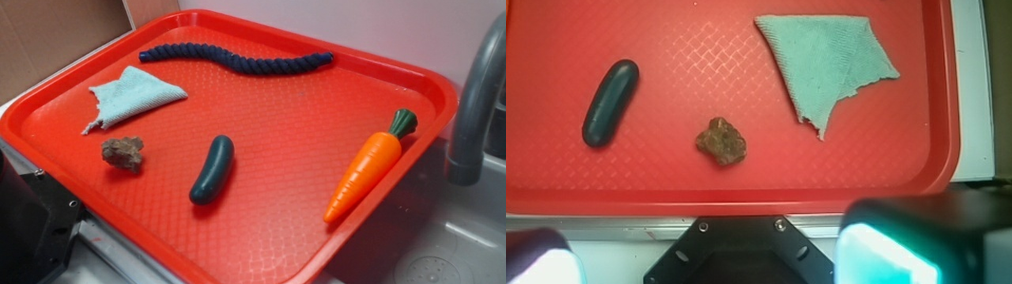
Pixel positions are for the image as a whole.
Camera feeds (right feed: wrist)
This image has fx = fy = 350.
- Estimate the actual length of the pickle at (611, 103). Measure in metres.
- 0.074 m
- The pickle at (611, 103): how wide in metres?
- 0.025 m
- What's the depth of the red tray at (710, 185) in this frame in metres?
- 0.283 m
